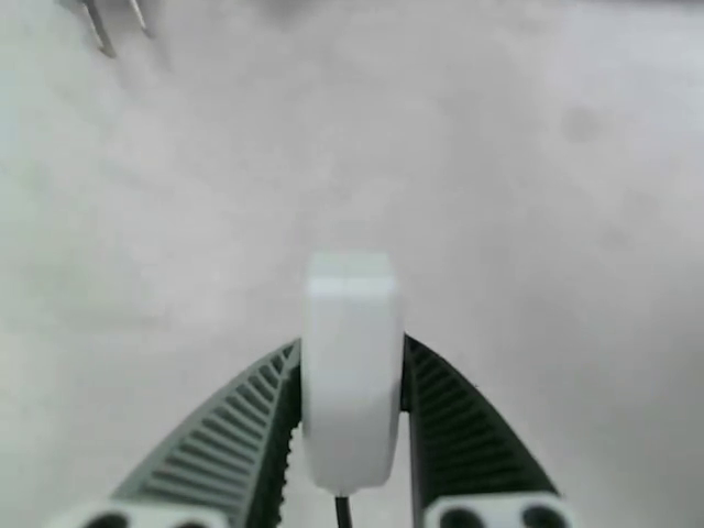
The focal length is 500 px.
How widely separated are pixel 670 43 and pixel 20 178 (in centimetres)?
18.9

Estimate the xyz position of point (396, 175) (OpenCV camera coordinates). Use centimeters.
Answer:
(1.2, -2.6, 14.3)

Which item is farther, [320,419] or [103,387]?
[103,387]

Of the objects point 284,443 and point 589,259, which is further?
point 589,259

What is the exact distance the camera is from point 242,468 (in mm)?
86

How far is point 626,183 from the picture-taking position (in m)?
0.138

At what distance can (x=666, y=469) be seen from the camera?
6.21 inches

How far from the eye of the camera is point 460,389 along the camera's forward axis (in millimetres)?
104

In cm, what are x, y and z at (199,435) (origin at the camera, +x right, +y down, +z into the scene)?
(-2.8, 3.1, 9.2)

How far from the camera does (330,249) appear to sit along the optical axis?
150mm

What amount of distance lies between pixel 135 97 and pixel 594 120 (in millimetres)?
129

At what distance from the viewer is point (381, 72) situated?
0.137 metres

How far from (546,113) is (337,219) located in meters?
0.065

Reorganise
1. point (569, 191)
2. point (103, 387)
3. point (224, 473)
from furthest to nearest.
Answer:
point (103, 387)
point (569, 191)
point (224, 473)

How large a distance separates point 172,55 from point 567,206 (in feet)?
0.393

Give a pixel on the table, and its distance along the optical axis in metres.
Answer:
(549, 165), 0.139 metres

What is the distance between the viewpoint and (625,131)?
0.135 meters

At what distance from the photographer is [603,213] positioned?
141 millimetres
